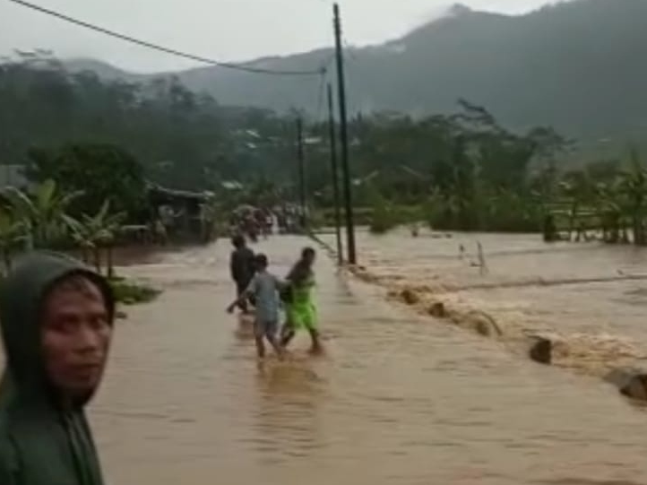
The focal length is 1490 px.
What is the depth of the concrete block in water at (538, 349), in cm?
1656.2
